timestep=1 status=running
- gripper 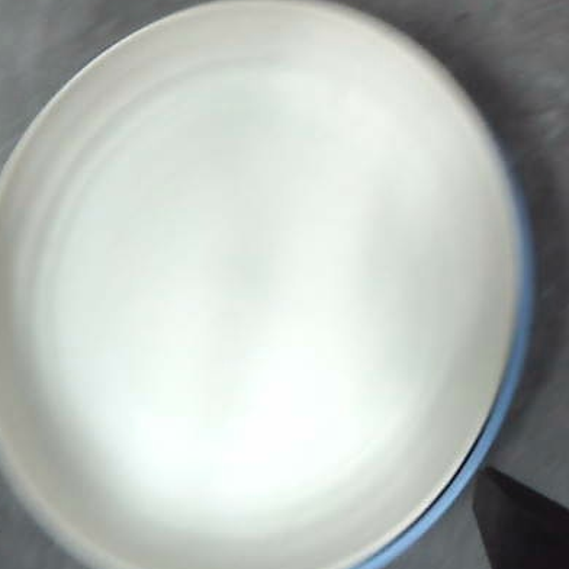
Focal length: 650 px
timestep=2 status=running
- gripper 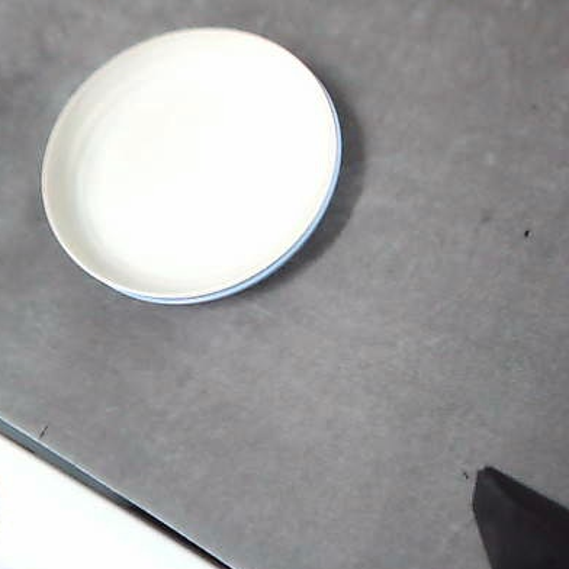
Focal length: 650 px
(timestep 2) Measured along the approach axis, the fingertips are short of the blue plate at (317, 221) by 29 centimeters.
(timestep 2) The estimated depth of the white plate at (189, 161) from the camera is 46 centimeters.
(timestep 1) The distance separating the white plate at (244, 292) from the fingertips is 14 centimeters.
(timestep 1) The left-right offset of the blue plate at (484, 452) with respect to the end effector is 7 centimeters right.
